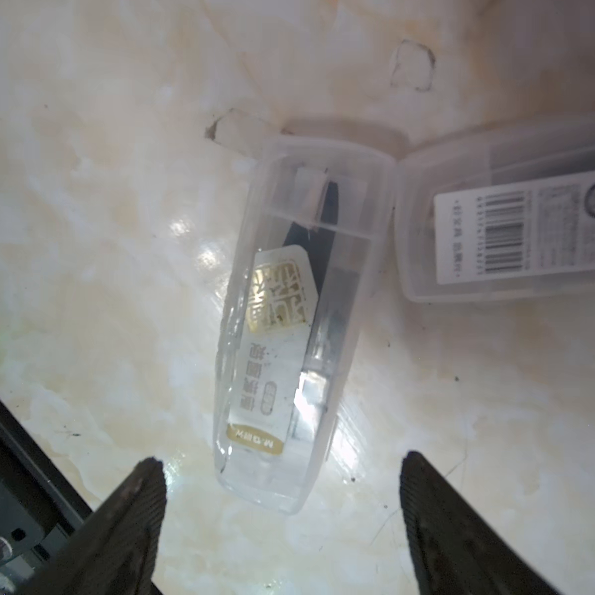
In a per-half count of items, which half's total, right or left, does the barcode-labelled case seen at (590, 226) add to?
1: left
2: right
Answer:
2
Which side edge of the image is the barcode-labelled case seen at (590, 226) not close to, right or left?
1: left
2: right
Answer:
1
